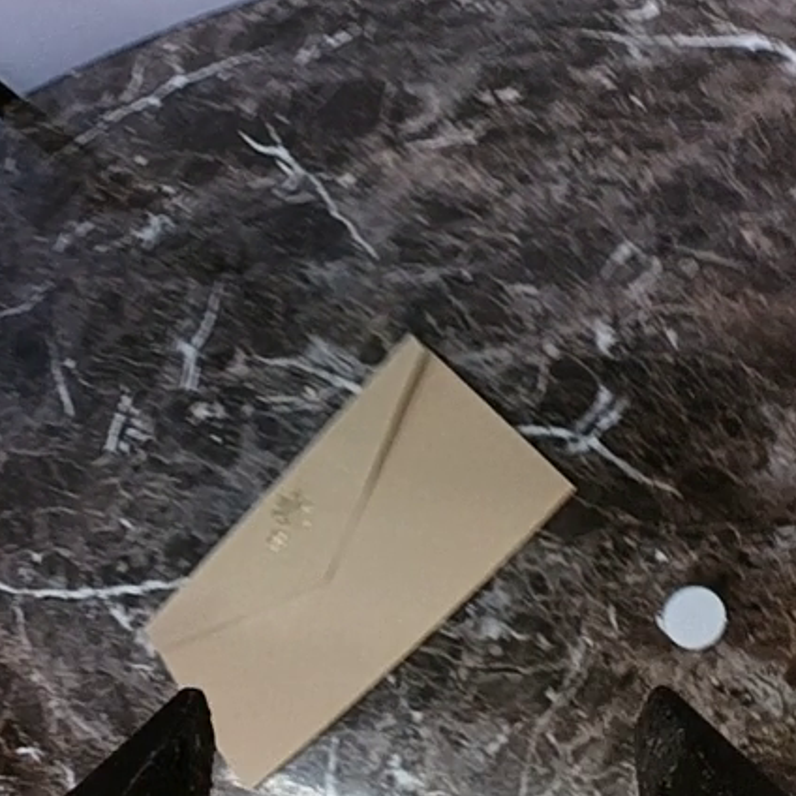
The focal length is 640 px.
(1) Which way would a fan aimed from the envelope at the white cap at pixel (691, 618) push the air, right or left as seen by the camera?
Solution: right
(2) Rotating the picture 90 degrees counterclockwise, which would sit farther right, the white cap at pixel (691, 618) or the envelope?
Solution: the white cap
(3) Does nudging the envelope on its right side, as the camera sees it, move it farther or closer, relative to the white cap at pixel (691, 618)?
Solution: farther
